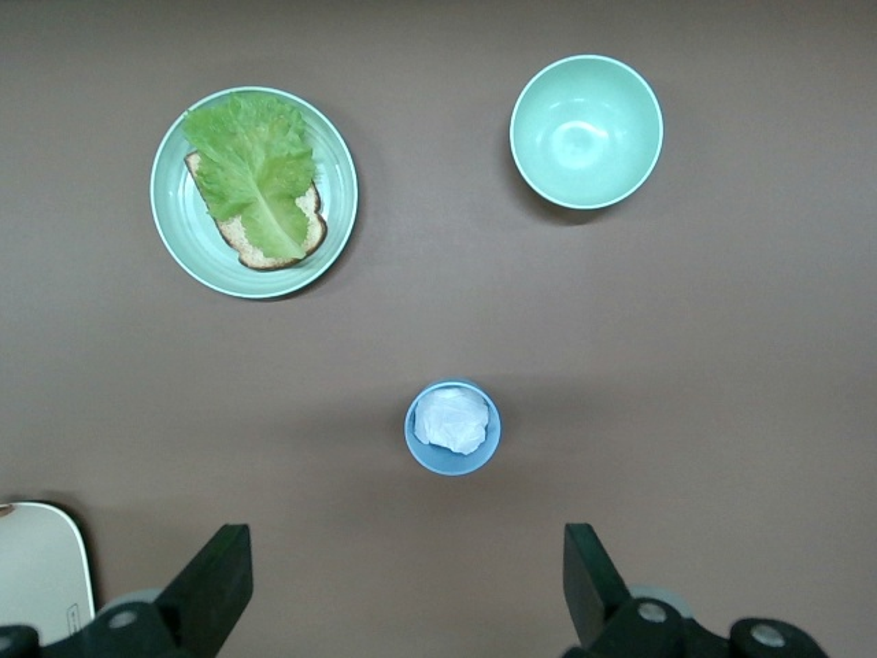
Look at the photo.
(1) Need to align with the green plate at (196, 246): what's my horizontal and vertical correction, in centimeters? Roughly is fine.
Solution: left: 23 / up: 12
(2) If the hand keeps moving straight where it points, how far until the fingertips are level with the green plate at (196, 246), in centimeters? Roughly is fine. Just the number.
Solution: 37
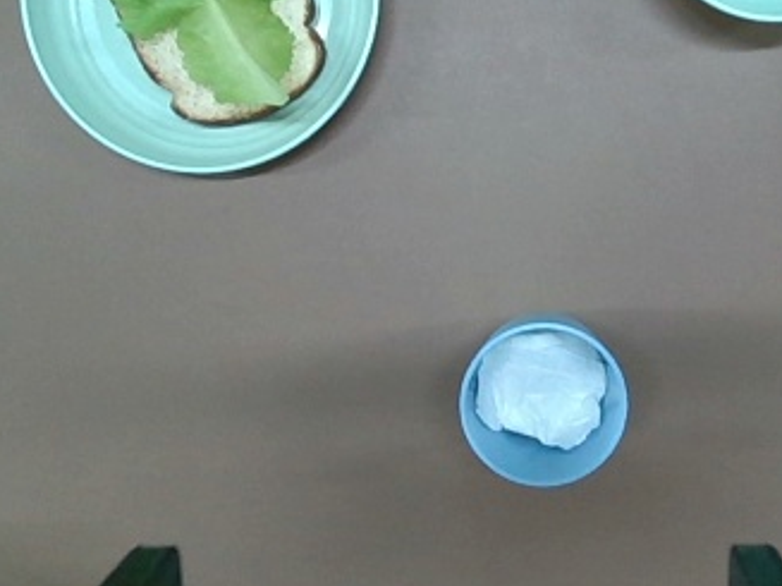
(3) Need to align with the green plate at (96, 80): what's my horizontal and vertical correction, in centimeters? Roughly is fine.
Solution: left: 23 / up: 11
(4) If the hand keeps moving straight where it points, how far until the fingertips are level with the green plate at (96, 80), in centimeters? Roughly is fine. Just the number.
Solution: 37
